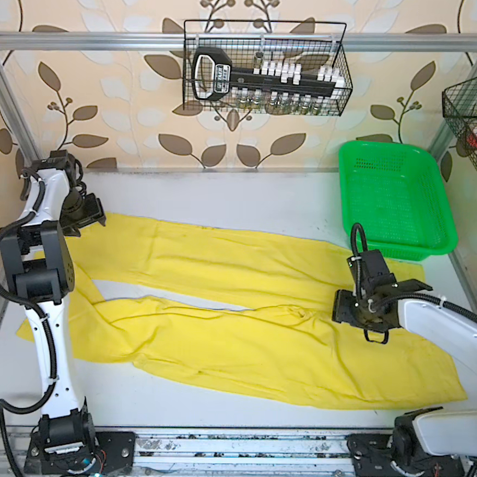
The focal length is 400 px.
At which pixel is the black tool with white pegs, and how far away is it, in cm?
(214, 77), 86.1 cm
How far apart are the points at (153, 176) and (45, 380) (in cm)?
69.4
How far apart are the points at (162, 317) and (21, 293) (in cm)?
35.6
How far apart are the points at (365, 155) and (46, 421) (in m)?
1.04
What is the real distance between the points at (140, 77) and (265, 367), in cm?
75.4
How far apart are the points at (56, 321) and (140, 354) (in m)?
0.26
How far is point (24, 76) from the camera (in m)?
1.02
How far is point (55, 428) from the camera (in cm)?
65.7
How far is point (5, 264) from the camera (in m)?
0.63
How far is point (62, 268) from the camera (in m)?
0.64
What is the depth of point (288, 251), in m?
1.05
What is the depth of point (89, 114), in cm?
111.4
